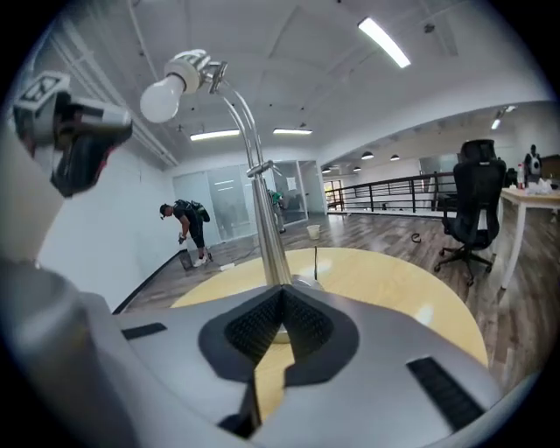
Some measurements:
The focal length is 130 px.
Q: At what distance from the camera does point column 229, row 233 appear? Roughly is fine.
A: About 4.2 m.
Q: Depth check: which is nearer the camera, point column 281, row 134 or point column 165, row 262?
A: Point column 165, row 262.
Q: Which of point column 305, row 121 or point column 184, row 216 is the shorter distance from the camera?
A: Point column 184, row 216.
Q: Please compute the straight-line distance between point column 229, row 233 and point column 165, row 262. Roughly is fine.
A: About 2.1 m.
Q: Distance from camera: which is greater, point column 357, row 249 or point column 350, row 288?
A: Point column 357, row 249.
